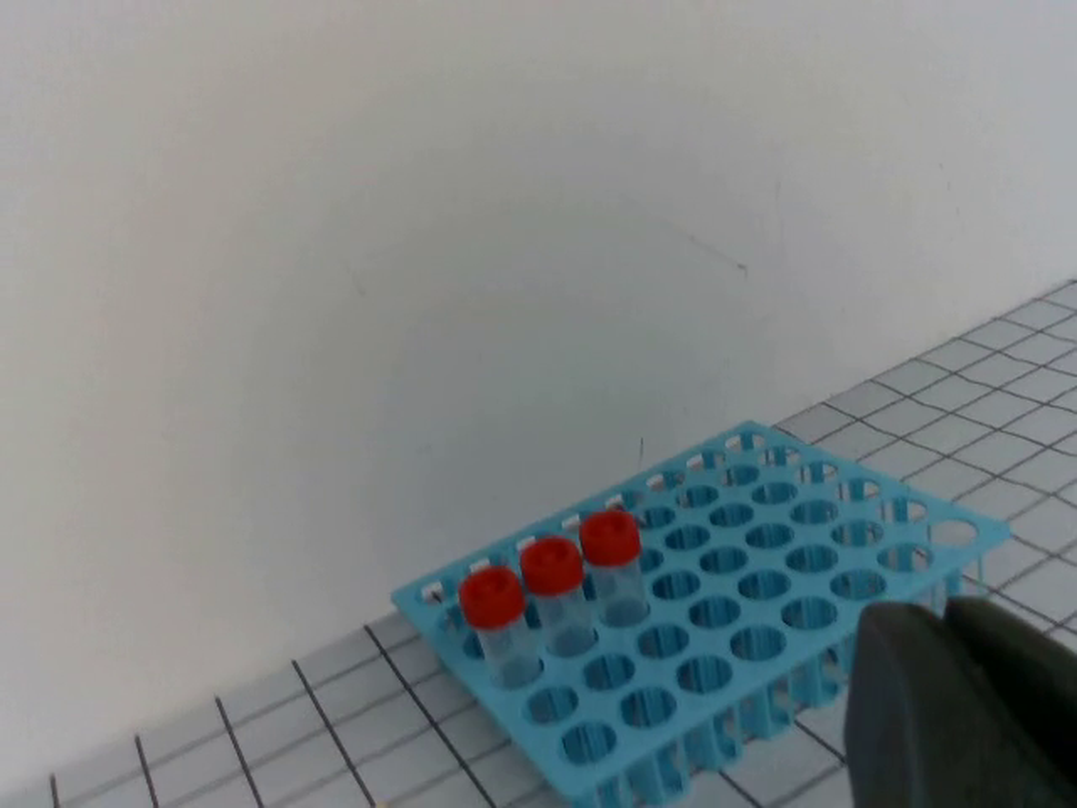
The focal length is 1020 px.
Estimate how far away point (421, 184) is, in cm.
60.2
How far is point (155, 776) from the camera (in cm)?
59.7
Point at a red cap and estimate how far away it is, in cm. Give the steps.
Location: (611, 531)
Opposite edges: (582, 546), (639, 532)
Apparent span = √((639 - 582)² + (546 - 532)²) = 59 px
True span ≈ 3.0 cm
Distance = focal length · true span / apparent span = 1020 · 3.0 / 59 = 51.9 cm
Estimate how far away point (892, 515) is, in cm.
58.3
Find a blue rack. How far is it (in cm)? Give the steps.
Location: (776, 537)
Opposite edges: (493, 715), (941, 500)
Apparent span = √((941 - 493)² + (715 - 500)²) = 497 px
True span ≈ 27.3 cm
Distance = focal length · true span / apparent span = 1020 · 27.3 / 497 = 56.0 cm
